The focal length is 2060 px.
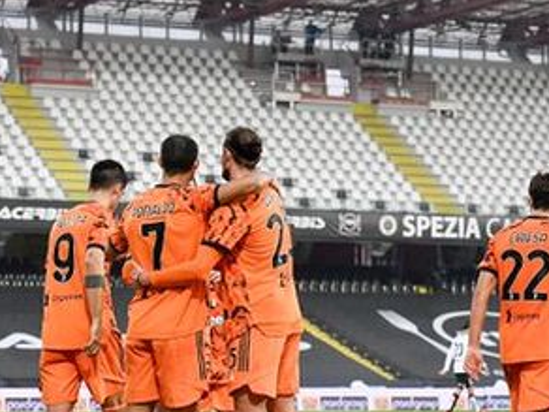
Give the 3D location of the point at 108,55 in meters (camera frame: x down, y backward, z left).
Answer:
(-4.59, -62.80, 5.07)

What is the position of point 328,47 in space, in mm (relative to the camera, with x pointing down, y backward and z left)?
(-5082, -66514, -1722)

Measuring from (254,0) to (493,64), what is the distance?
10904mm

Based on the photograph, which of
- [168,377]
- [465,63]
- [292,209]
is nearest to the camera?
[168,377]

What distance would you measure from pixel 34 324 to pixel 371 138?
49.5ft

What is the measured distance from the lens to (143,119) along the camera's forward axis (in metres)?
60.8

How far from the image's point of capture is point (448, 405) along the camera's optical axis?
44309 mm

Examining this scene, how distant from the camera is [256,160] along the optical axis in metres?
12.9

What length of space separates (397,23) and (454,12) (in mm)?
2684

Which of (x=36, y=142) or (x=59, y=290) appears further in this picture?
(x=36, y=142)

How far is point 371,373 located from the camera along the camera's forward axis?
5358cm

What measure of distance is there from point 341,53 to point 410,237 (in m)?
9.71

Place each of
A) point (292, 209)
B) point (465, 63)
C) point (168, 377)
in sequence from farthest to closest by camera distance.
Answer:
point (465, 63)
point (292, 209)
point (168, 377)

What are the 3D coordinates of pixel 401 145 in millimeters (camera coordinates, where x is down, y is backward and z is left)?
(-1866, -64171, -3930)

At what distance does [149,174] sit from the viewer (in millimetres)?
58875

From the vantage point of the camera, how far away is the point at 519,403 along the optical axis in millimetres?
13981

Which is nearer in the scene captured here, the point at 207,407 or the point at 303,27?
the point at 207,407

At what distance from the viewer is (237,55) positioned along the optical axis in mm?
65100

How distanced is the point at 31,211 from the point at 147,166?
5707 millimetres

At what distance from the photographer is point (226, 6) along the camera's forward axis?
208 feet

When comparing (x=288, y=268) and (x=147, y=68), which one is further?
(x=147, y=68)

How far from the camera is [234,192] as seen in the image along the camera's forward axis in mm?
12600

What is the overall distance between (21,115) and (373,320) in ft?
38.5
